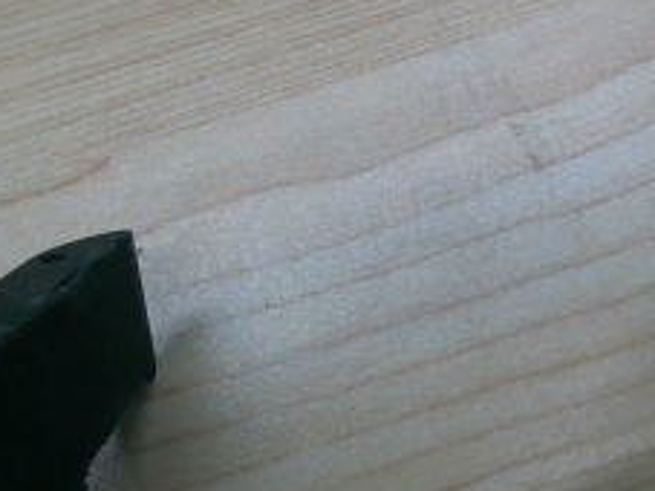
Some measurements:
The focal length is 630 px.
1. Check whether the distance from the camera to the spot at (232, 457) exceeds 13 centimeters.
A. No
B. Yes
A.
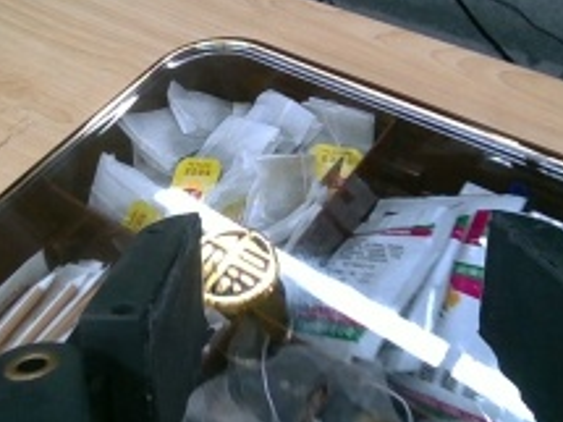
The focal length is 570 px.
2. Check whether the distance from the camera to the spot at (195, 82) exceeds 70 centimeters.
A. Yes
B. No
B.
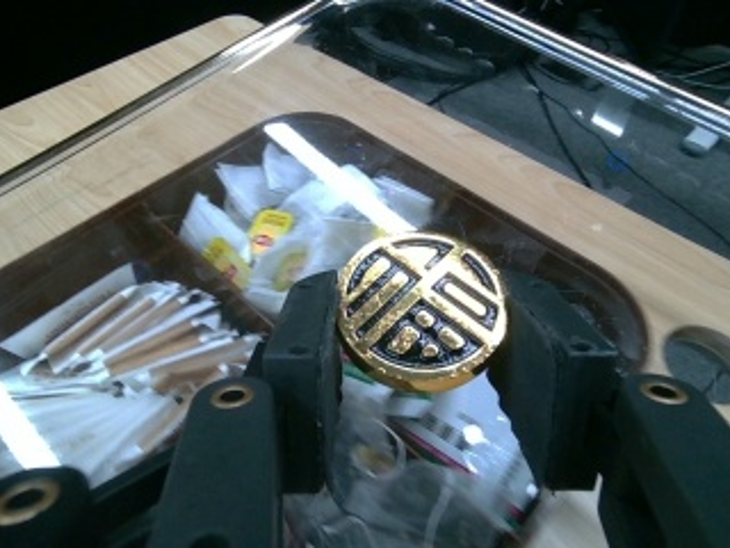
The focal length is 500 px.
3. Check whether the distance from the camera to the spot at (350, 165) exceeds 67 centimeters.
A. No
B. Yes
A.
